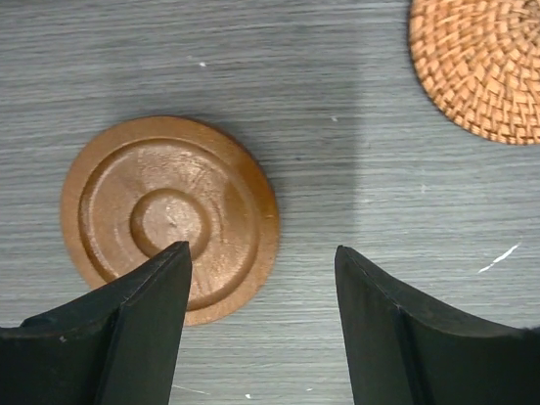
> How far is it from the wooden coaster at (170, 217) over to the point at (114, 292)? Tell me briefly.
Roughly 10 cm in a straight line.
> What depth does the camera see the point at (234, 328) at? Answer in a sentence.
The camera is 21 cm from the point at (234, 328).
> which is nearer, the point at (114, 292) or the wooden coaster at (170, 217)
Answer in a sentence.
That's the point at (114, 292).
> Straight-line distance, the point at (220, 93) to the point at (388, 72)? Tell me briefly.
Approximately 8 cm.
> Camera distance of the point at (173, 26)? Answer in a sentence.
I'd estimate 17 cm.
